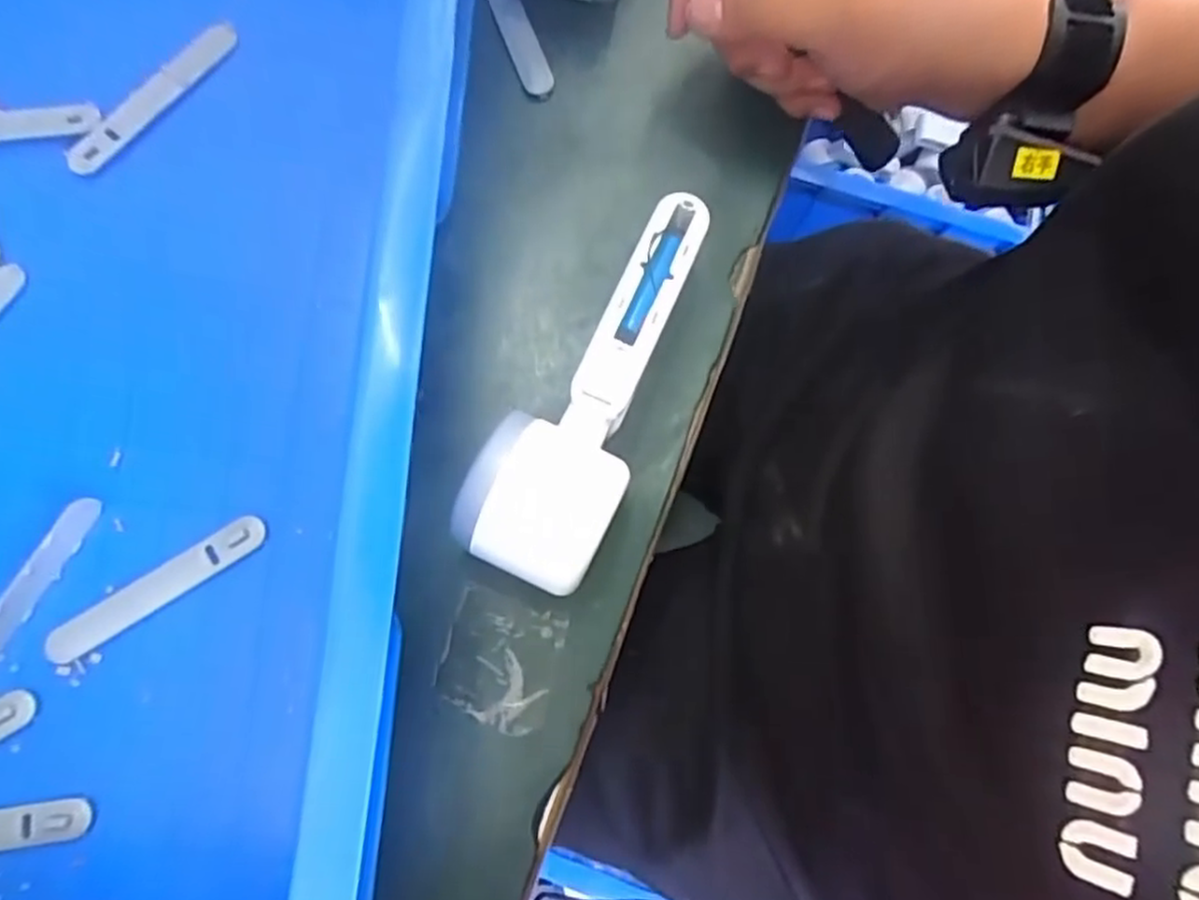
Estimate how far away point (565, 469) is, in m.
0.280
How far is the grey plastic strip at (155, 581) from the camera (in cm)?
29.7
